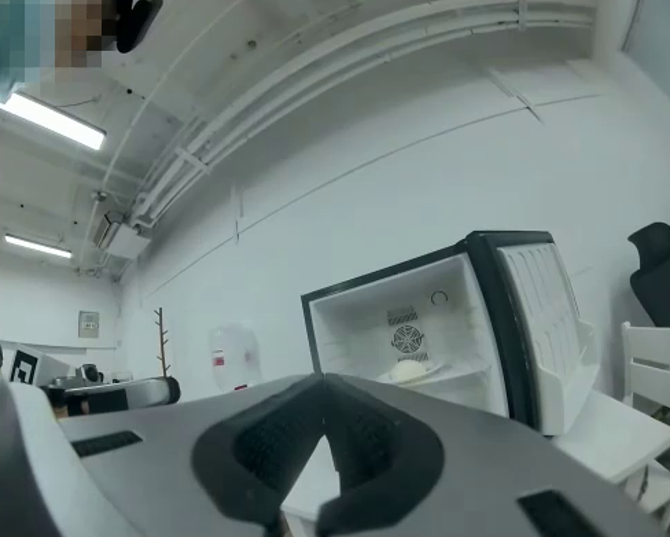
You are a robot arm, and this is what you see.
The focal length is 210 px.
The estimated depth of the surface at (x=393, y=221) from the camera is 1.2m.
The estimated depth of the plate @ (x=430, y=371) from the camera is 0.4m.
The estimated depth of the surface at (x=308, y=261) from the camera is 1.3m.
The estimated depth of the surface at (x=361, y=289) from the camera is 0.5m.
